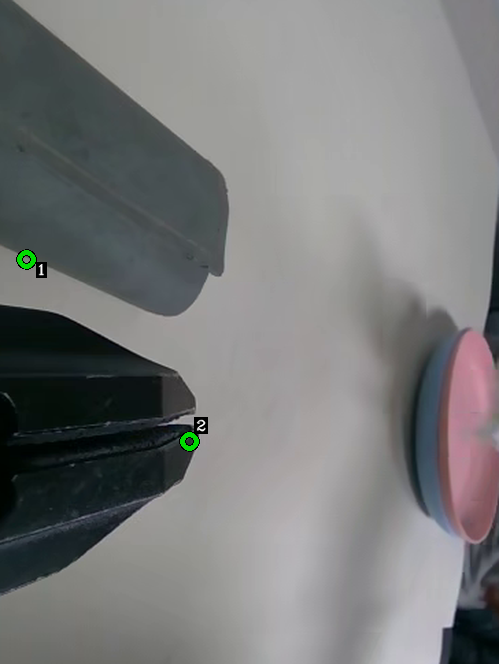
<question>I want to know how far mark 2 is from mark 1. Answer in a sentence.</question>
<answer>The distance of mark 2 from mark 1 is about 115 mm.</answer>
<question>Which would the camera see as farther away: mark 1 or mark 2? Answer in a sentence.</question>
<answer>In terms of distance to the camera, between mark 1 and mark 2 the larger belongs to mark 1.</answer>
